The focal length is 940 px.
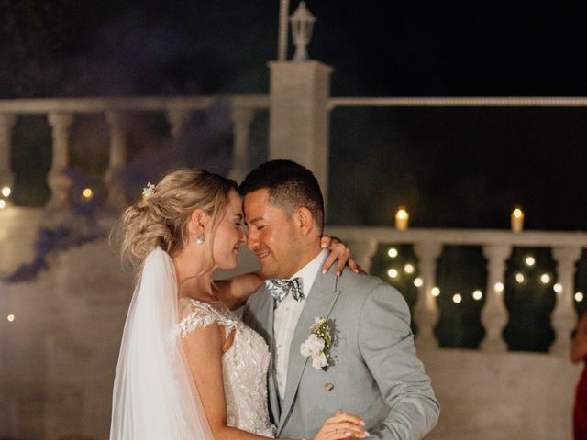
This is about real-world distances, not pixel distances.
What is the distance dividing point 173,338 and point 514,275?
3829 mm

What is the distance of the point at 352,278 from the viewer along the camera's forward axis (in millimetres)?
2889

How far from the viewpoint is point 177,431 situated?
262cm

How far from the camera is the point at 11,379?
5.54 m

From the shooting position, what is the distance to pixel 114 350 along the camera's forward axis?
5406mm

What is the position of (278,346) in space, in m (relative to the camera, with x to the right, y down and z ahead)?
(-0.05, 0.40, 2.99)

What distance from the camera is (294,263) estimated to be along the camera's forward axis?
2.96 m

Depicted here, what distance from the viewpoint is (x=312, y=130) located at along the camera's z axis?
5105mm

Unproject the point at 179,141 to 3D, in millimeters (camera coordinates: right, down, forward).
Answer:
(-658, -452, 5426)

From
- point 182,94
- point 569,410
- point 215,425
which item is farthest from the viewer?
point 182,94

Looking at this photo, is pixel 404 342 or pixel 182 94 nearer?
pixel 404 342

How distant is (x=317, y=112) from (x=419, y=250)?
0.94 metres

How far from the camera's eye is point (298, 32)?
17.1ft

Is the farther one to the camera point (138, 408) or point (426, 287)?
point (426, 287)

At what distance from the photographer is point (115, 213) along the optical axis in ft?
17.6

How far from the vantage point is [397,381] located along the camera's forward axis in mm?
2635

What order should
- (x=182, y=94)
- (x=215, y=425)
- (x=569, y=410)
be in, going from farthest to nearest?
(x=182, y=94)
(x=569, y=410)
(x=215, y=425)

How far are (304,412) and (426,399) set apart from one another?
41cm

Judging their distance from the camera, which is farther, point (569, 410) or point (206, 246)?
point (569, 410)

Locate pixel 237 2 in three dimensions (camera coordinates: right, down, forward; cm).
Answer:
(-42, -162, 699)

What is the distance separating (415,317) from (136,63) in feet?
8.42

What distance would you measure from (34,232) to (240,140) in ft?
4.34

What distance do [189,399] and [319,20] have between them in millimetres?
5004
